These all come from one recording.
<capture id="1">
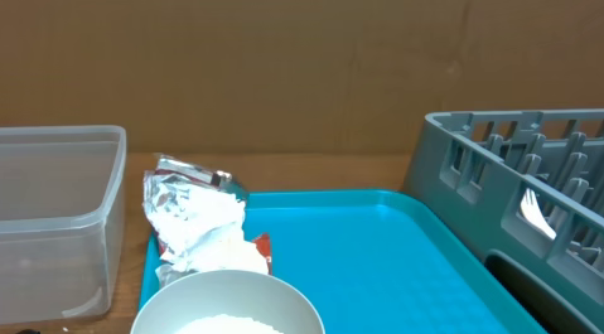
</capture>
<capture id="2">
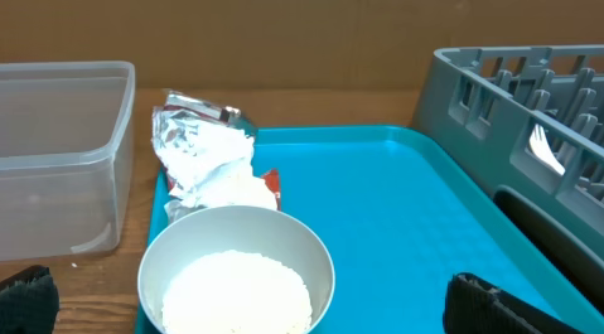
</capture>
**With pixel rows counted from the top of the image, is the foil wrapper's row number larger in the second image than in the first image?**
no

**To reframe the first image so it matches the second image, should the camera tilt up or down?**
down

